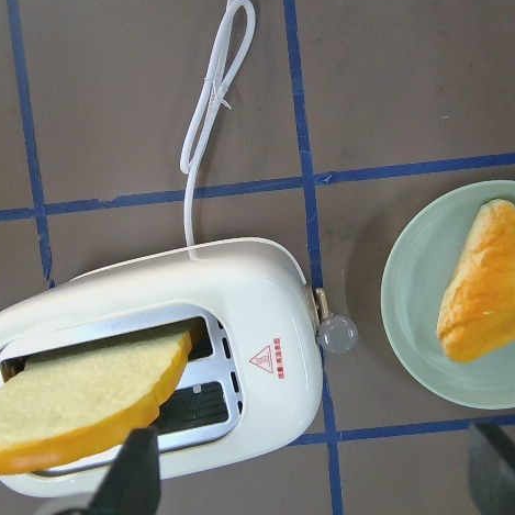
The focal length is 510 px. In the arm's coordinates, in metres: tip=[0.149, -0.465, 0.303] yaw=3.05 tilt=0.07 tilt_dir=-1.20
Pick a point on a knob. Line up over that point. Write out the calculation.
Knob: pixel (338, 334)
Where the gripper would land: (300, 341)
Error right in the picture ≈ 0.024 m
Error up in the picture ≈ 0.001 m
Picture right, in the arm's axes = (cos(yaw), sin(yaw)) = (cos(3.05), sin(3.05)) = (-0.996, 0.091)
Picture up, in the arm's axes = (-sin(yaw), cos(yaw)) = (-0.091, -0.996)
Move = error right × picture right + error up × picture up = 0.024 × (-0.996, 0.091) + 0.001 × (-0.091, -0.996) = (-0.024, 0.001) m
Target = tip + move = (0.149, -0.465) + (-0.024, 0.001) = (0.125, -0.464) m
Length of the move = √((-0.024)² + 0.001²) = 0.024 m
Already lined up (within 0.02 m)? 0.024 ≥ 0.02, so no
